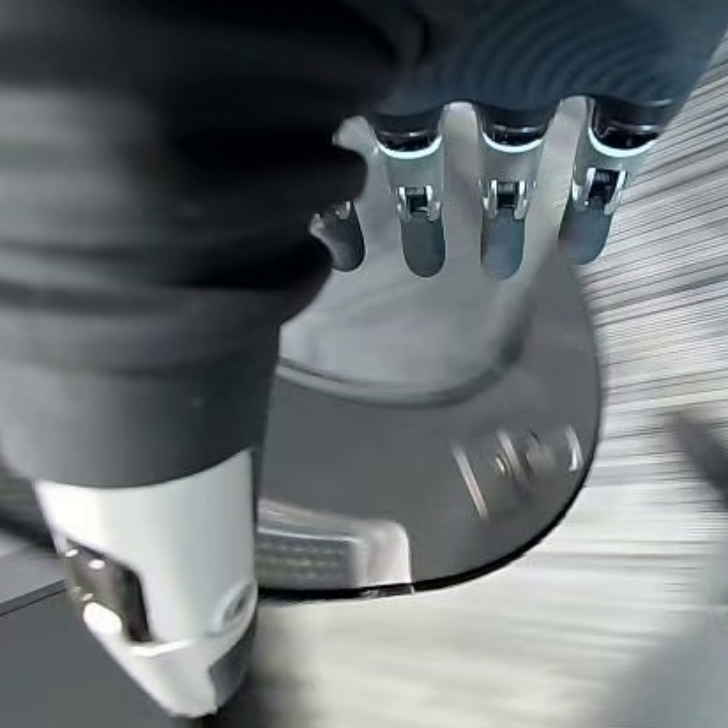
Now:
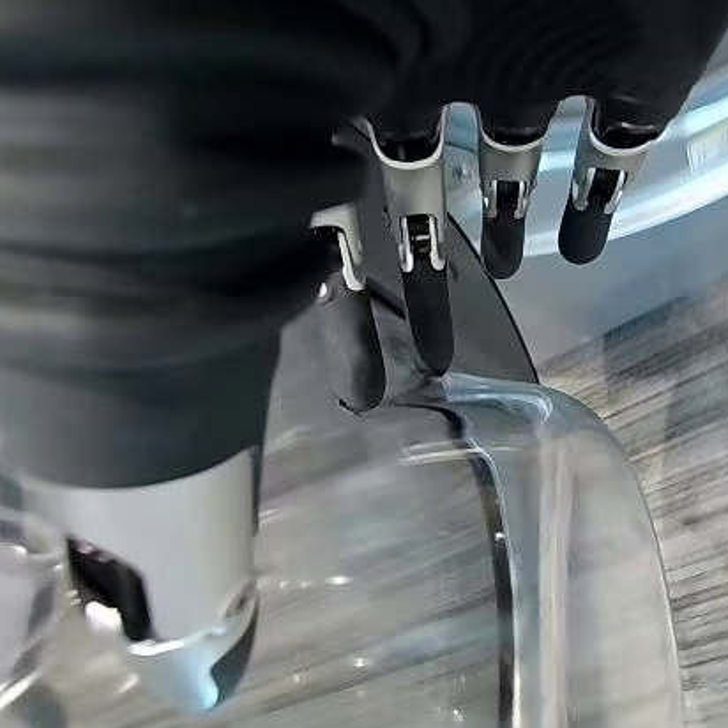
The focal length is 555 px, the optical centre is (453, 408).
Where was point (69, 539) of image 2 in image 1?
on the gripper
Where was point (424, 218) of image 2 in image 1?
on the gripper
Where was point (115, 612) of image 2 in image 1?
on the gripper
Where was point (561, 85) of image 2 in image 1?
on the gripper
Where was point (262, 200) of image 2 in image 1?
on the gripper
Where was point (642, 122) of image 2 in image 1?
on the gripper
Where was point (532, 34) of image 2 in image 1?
on the gripper
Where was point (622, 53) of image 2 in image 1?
on the gripper
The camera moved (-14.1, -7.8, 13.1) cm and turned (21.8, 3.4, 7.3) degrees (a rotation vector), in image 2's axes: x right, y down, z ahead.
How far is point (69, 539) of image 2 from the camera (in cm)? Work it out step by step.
In image 1: it moves with the camera, so can't triangulate
Estimated depth ~ 5.9 cm
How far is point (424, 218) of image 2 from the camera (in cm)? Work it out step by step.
In image 1: it moves with the camera, so can't triangulate
Estimated depth ~ 11.8 cm
